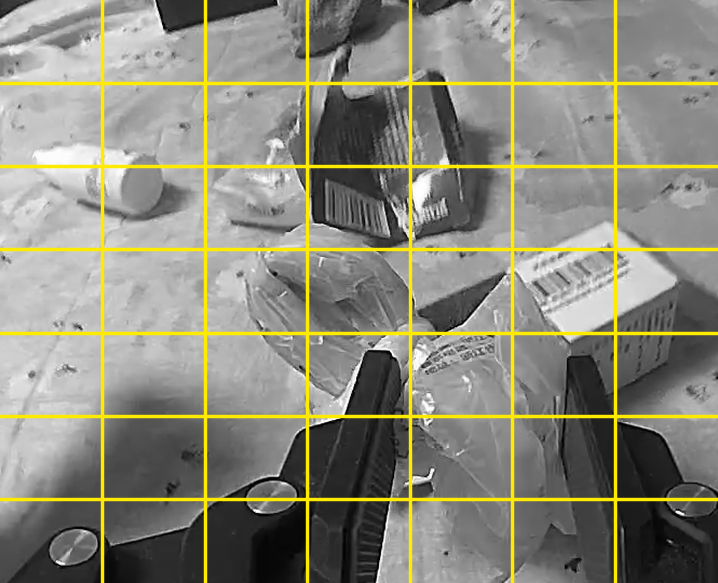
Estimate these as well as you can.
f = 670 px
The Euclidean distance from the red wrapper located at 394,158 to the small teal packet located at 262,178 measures 5.7 cm.
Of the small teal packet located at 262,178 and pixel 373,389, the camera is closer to pixel 373,389.
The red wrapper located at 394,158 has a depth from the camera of 27.4 cm.
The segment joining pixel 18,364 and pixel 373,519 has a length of 21.8 cm.
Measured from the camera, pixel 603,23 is 38.1 cm away.
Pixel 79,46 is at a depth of 54.9 cm.
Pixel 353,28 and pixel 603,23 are 16.8 cm apart.
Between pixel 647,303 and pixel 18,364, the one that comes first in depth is pixel 647,303.
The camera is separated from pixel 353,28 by 42.3 cm.
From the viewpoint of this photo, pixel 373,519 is 8.9 cm away.
